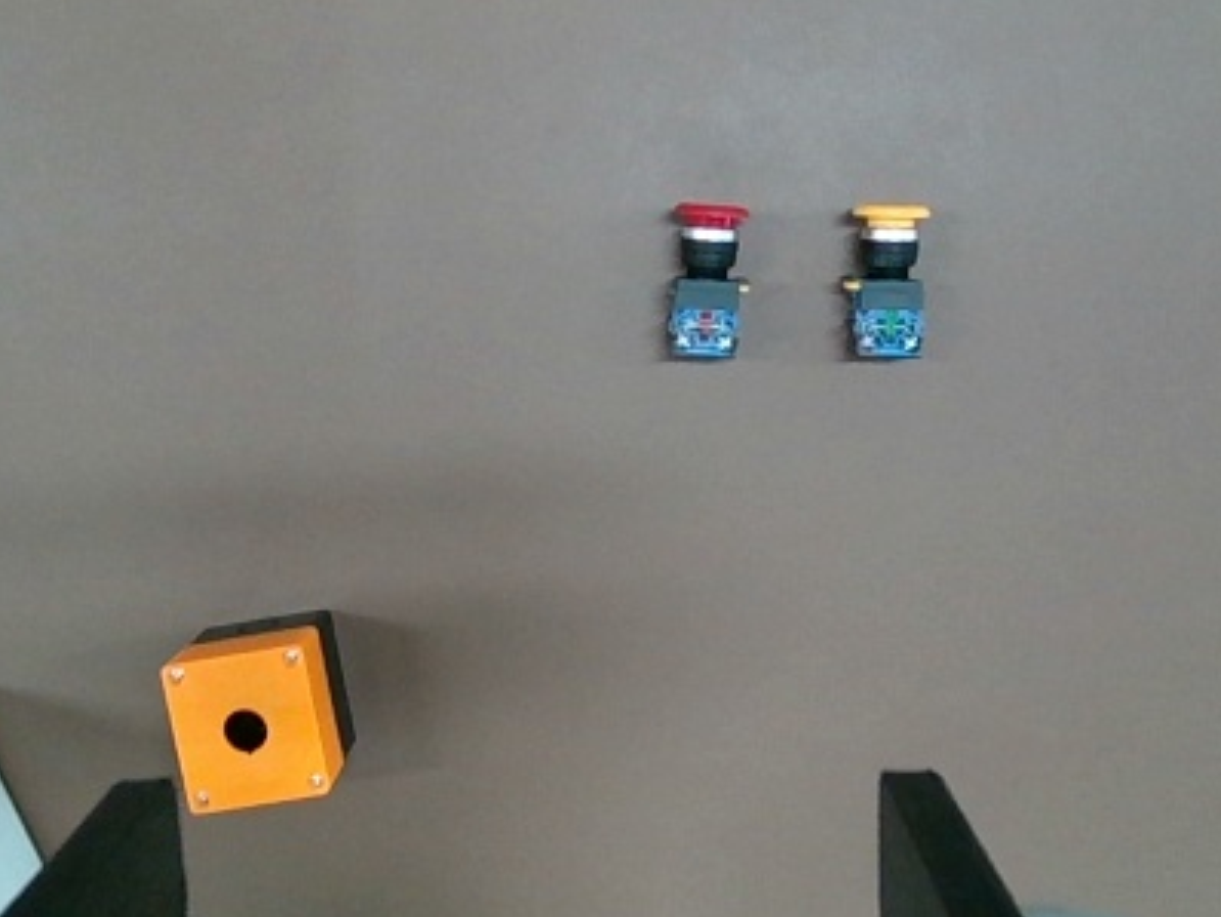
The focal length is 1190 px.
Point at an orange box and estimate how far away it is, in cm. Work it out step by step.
Pixel: (256, 697)
Edge pixels: (241, 625), (275, 803)
Span in pixels = √((275 − 241)² + (803 − 625)²) = 181 px
True span ≈ 9.0 cm
Depth = focal length × true span ÷ span in pixels = 1190 × 9.0 ÷ 181 = 59.2 cm
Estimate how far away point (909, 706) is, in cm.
64.3
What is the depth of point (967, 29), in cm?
61.1
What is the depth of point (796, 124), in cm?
61.6
